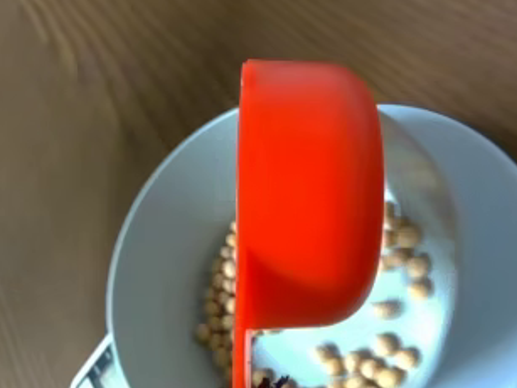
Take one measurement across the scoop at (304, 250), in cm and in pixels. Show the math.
True span ≈ 2.8 cm
Edges: (236, 249), (379, 252)
Span in the image = √((379 - 236)² + (252 - 249)²) = 143 px
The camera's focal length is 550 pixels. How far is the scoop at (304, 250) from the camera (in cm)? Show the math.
Depth = focal length × true span / span in the image = 550 × 2.8 / 143 = 10.8 cm
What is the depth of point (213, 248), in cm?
22.5
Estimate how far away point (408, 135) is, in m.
0.158
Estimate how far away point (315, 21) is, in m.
0.300
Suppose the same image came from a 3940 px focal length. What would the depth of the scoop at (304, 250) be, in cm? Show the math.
Depth = focal length × true span / span in the image = 3940 × 2.8 / 143 = 77.1 cm
